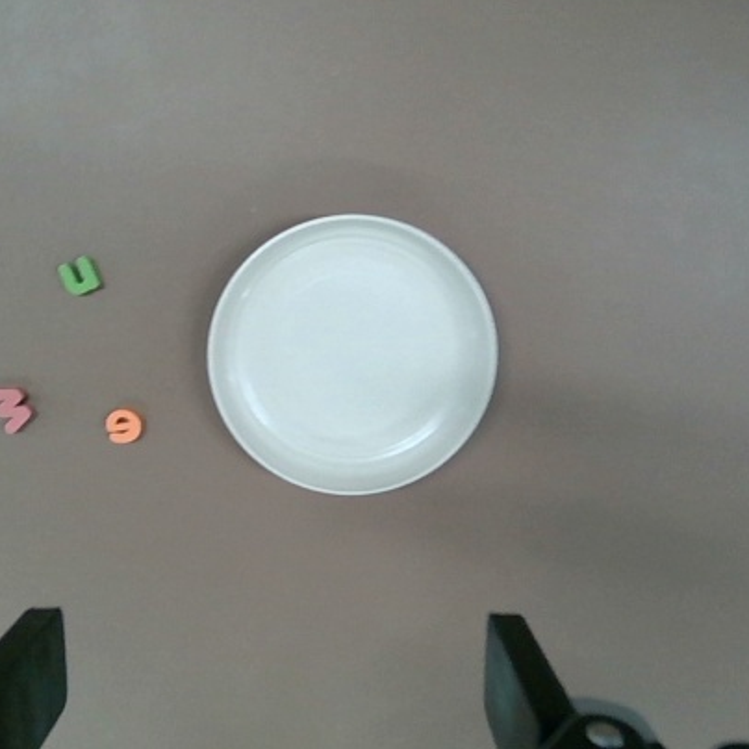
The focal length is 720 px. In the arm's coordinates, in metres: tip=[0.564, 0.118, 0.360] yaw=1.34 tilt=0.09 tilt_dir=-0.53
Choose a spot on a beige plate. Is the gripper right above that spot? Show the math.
Beige plate: at (353, 353)
Where the gripper would land: (322, 350)
Offset right in the picture ≈ 0.022 m
Offset up in the picture ≈ -0.003 m
Picture right, in the arm's axes = (cos(yaw), sin(yaw)) = (cos(1.34), sin(1.34)) = (0.229, 0.973)
Picture up, in the arm's axes = (-sin(yaw), cos(yaw)) = (-0.973, 0.229)
Move = offset right * picture right + offset up * picture up = 0.022 * (0.229, 0.973) + (-0.003) * (-0.973, 0.229) = (0.008, 0.021) m
Goal = tip + move = (0.564, 0.118) + (0.008, 0.021) = (0.572, 0.139) m
Length of the move = sqrt(0.008^2 + 0.021^2) = 0.022 m
Lined up (within 0.02 m)? 0.022 >= 0.02, so no
